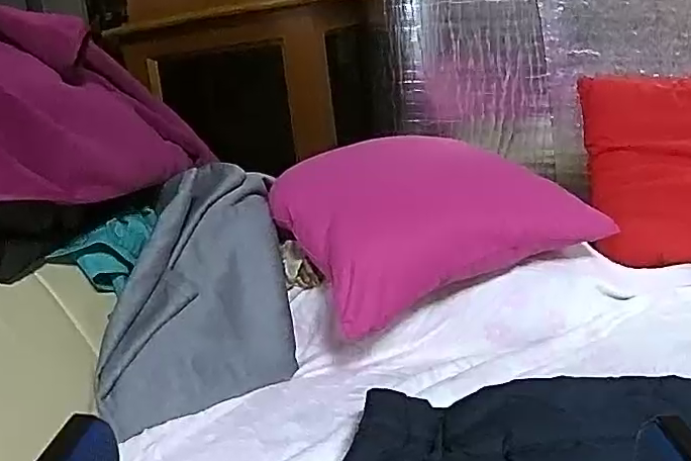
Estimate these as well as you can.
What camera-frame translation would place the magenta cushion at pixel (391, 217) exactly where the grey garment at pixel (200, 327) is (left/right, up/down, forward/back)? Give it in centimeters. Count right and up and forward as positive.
(-25.4, -14.5, 0.8)
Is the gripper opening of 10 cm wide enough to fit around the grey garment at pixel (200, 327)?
No.
